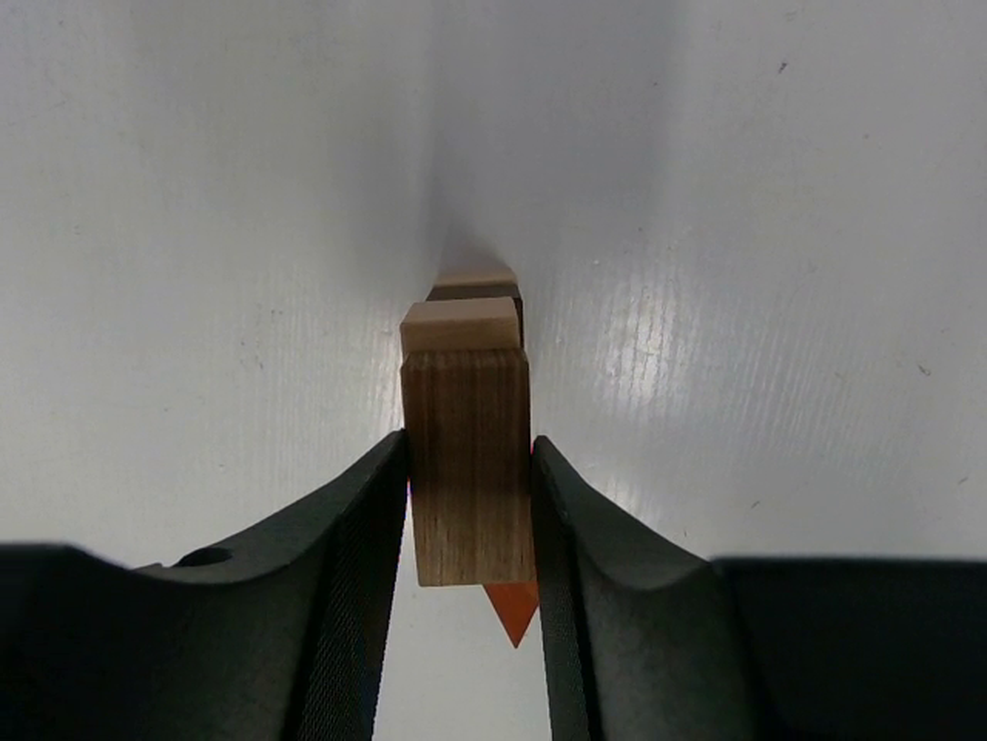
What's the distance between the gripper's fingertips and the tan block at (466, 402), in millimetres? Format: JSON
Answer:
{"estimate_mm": 13}
